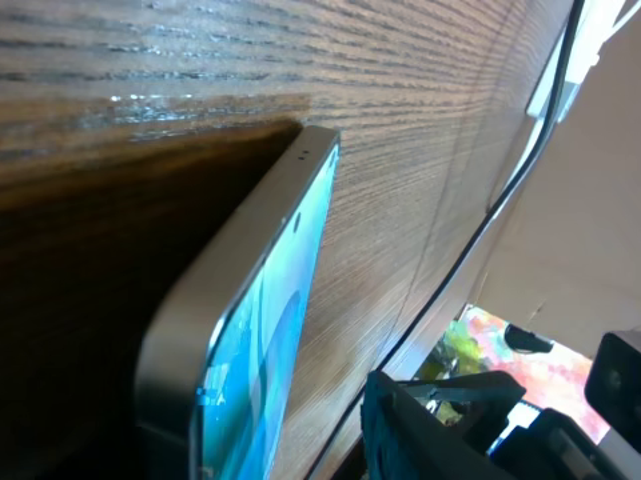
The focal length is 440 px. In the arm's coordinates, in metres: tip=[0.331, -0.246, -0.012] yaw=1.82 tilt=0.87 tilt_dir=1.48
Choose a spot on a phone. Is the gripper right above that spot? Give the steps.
Phone: at (221, 342)
Where the gripper would land: (213, 349)
Error right in the picture ≈ -0.019 m
Error up in the picture ≈ 0.048 m
Picture right, in the arm's axes = (cos(yaw), sin(yaw)) = (cos(1.82), sin(1.82)) = (-0.247, 0.969)
Picture up, in the arm's axes = (-sin(yaw), cos(yaw)) = (-0.969, -0.247)
Move = error right × picture right + error up × picture up = -0.019 × (-0.247, 0.969) + 0.048 × (-0.969, -0.247) = (-0.042, -0.030) m
Target = tip + move = (0.331, -0.246) + (-0.042, -0.030) = (0.289, -0.276) m
Length of the move = √((-0.042)² + (-0.030)²) = 0.052 m
Lined up (within 0.02 m)? 0.052 ≥ 0.02, so no
